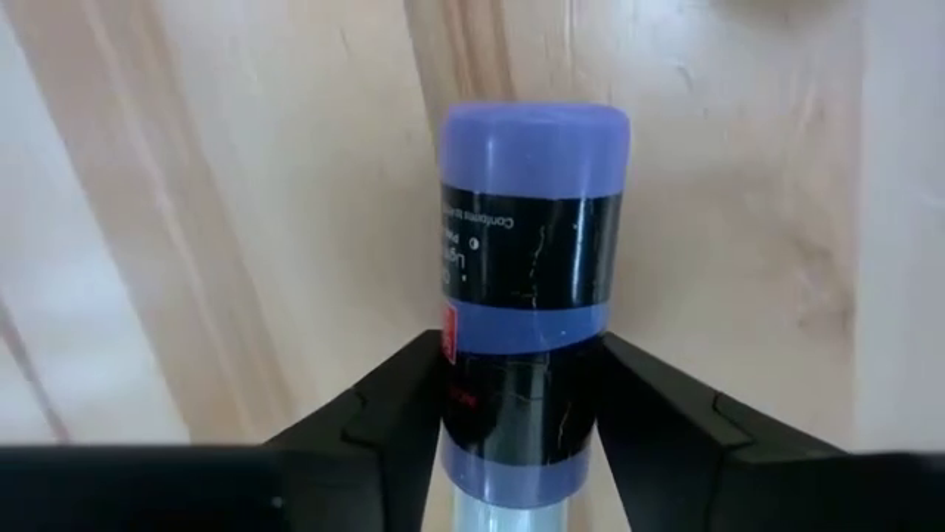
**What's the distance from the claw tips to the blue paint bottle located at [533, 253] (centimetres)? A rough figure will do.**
I estimate 4 centimetres.

